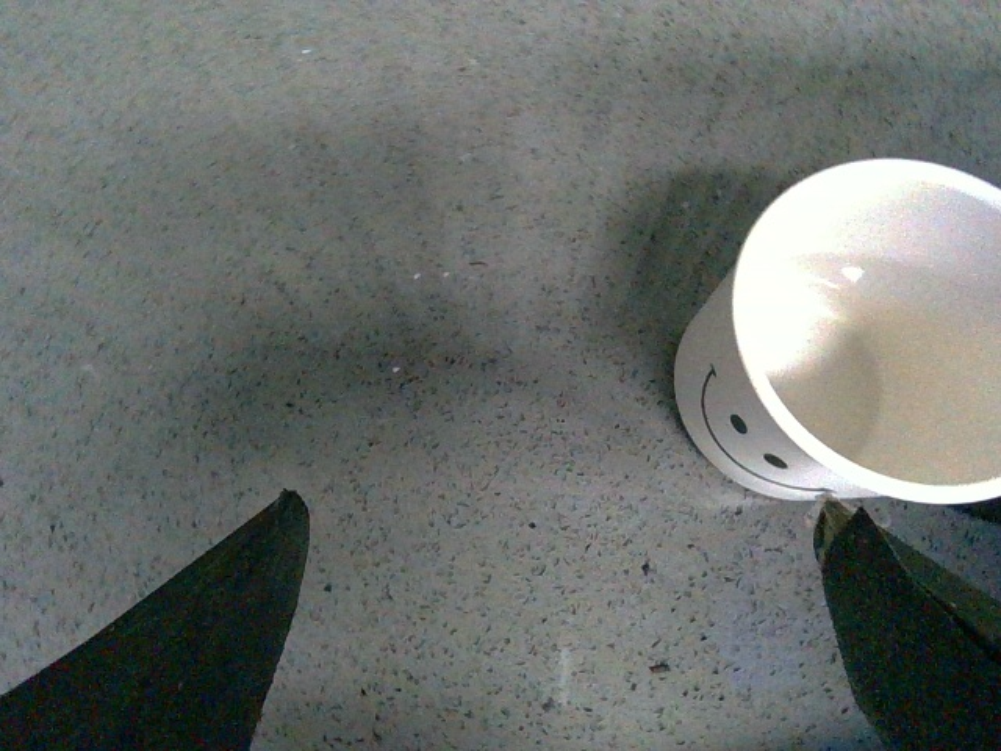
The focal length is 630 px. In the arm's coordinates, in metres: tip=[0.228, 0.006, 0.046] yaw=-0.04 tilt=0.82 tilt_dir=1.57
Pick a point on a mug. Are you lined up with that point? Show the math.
Mug: at (853, 335)
Where the gripper would land if lowered vertically: (530, 549)
Error right in the picture ~ 0.127 m
Error up in the picture ~ 0.082 m
Picture right, in the arm's axes = (cos(yaw), sin(yaw)) = (cos(-0.04), sin(-0.04)) = (0.999, -0.040)
Picture up, in the arm's axes = (-sin(yaw), cos(yaw)) = (0.040, 0.999)
Move = error right * picture right + error up * picture up = 0.127 * (0.999, -0.040) + 0.082 * (0.040, 0.999) = (0.130, 0.077) m
Goal = tip + move = (0.228, 0.006) + (0.130, 0.077) = (0.358, 0.083) m
Length of the move = sqrt(0.130**2 + 0.077**2) = 0.151 m
Lined up (within 0.02 m)? 0.151 >= 0.02, so no
